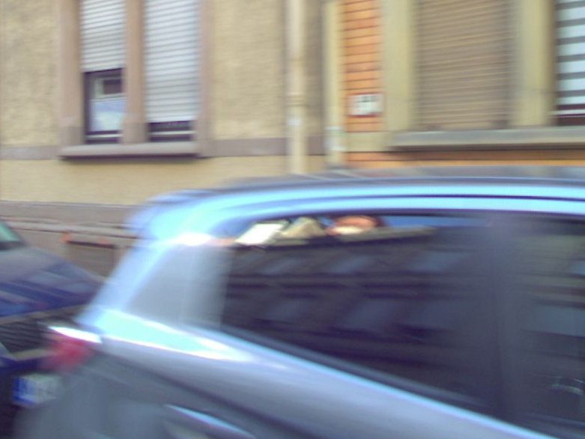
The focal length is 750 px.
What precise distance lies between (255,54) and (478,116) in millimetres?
2022

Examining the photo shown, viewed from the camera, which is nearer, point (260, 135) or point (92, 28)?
point (260, 135)

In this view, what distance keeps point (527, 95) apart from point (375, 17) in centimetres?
134

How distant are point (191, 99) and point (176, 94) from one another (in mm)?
235

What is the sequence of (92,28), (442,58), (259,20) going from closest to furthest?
1. (442,58)
2. (259,20)
3. (92,28)

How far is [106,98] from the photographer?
826 cm

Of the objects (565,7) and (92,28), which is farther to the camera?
(92,28)

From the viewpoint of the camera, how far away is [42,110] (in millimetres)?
8399

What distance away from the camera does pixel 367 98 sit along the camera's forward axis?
633 centimetres

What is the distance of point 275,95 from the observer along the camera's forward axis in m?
6.75

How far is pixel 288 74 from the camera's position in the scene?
6.67 metres

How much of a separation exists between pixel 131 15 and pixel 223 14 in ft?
4.05

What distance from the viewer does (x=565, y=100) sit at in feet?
19.1

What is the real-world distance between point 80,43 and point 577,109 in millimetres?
5151

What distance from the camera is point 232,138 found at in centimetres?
703

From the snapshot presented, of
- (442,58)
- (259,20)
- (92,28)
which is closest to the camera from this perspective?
(442,58)

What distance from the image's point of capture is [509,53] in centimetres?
590

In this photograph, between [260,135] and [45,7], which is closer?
[260,135]

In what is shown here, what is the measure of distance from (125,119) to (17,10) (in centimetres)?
204

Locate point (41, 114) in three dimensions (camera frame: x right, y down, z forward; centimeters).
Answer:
(-294, -119, 842)

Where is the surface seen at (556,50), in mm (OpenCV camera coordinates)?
(1871, -1203, 5763)

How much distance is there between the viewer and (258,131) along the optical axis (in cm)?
686

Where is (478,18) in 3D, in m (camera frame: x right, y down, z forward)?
(1.41, -1.52, 6.01)
